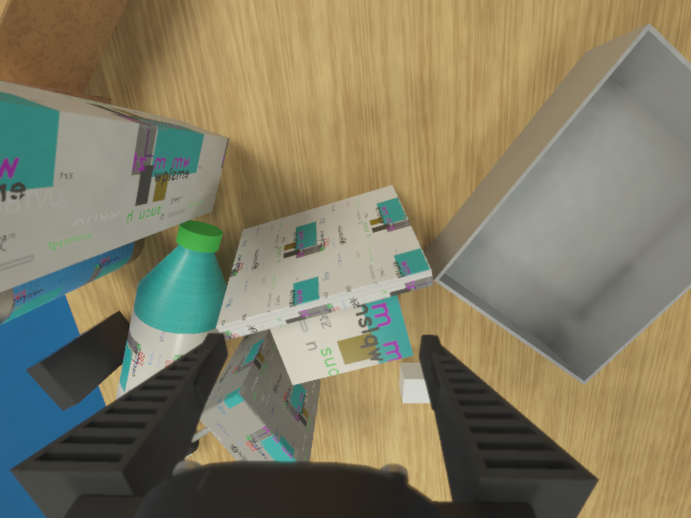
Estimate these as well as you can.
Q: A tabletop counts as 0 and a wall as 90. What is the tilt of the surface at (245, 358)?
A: Roughly 90°
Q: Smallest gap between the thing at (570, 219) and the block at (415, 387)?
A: Roughly 76 mm
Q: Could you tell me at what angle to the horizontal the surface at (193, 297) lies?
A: Roughly 43°
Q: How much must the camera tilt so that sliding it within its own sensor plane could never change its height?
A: Roughly 17°
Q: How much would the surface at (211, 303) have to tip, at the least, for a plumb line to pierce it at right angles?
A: Roughly 63°
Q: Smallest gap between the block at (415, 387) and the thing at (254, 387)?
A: Roughly 76 mm
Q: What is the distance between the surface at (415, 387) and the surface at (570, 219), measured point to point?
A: Roughly 191 mm
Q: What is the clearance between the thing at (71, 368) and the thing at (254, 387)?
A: Roughly 94 mm
